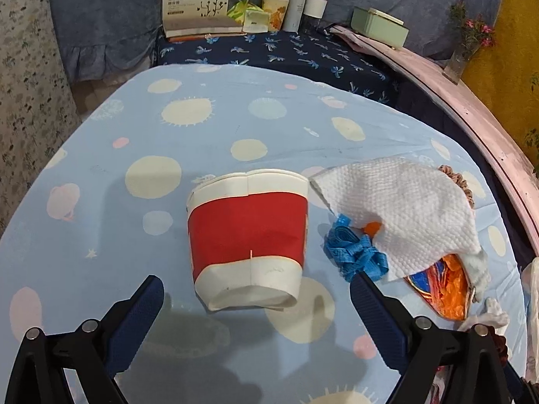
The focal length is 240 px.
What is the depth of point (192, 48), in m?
0.445
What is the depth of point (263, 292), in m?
0.107
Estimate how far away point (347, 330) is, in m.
0.136
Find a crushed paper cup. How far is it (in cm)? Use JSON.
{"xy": [248, 239], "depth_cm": 12.4}
